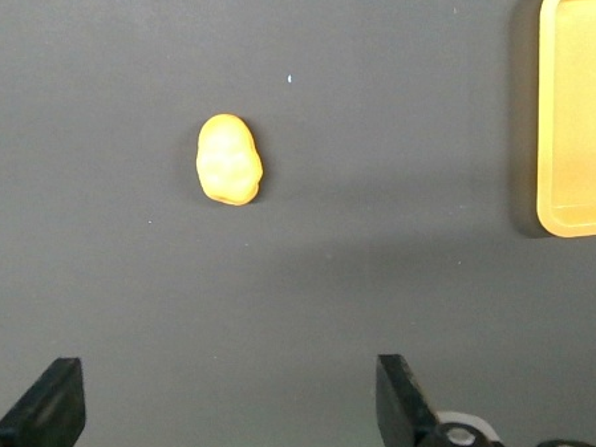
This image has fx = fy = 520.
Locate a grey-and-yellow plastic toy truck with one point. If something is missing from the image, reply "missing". missing
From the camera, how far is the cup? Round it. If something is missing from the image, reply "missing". missing
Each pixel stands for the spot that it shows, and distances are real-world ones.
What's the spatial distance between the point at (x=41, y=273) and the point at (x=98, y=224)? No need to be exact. Roughly 93 millimetres.
